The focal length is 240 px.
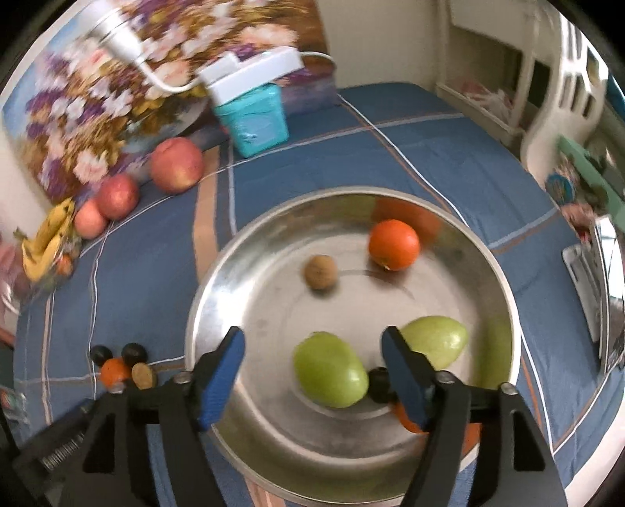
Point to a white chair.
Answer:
(566, 98)

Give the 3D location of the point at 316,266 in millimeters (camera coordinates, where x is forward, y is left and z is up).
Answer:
(167, -3, 1)

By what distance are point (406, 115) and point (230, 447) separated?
0.424m

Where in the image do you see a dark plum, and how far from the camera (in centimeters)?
(378, 384), 12.7 centimeters

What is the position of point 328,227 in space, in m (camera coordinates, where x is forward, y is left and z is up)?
(0.195, -0.014, 0.033)

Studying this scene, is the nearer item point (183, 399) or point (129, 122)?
point (183, 399)

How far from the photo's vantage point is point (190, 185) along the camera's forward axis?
0.865 feet

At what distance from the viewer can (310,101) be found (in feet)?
0.996

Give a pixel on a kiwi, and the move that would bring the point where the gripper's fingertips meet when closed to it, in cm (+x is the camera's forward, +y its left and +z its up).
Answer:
[320, 271], offset (3.7, -0.5, 3.4)

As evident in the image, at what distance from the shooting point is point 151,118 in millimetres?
244

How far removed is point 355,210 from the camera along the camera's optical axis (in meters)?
0.188

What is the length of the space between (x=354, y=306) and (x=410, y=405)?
0.346 ft

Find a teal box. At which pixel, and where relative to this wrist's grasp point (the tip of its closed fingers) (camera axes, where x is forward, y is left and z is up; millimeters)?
[254,121], offset (111, 69, 210)

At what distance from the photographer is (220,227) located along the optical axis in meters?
0.218

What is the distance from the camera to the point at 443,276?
0.540ft

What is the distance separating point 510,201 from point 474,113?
0.244 m

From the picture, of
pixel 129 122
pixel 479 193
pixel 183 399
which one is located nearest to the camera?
pixel 183 399

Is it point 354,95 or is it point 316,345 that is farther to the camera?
point 354,95

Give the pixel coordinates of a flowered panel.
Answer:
[117,98]

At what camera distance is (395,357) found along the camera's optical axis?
0.299 ft

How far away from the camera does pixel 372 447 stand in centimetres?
12.2

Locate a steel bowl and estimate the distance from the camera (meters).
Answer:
[219,265], 0.171 meters

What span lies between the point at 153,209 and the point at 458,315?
0.364 meters
